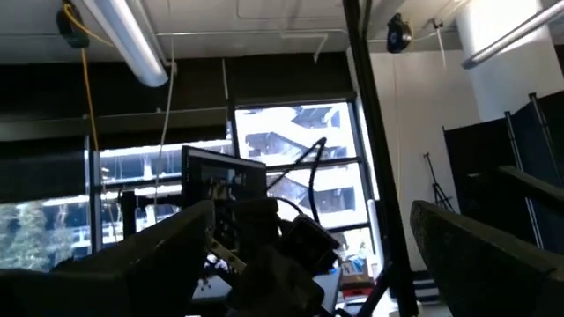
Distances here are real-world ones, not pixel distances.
**Question:** Find the distance between point (51, 241) and point (445, 226).
**Answer:** 13.0 feet

**Question:** Point (56, 32) or point (309, 53), farther from camera?
**Answer:** Point (309, 53)

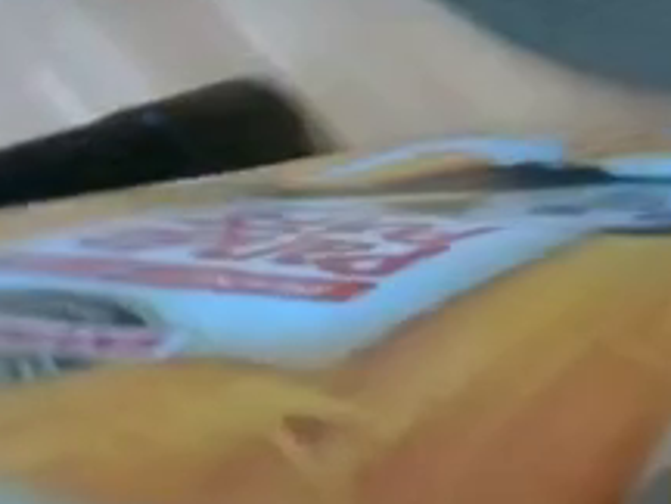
**Question:** Find the distance between point (287, 54) and point (119, 178).
**Answer:** 0.3 feet

**Question:** Point (119, 178) or point (321, 48), farther from camera?
**Answer:** Point (321, 48)

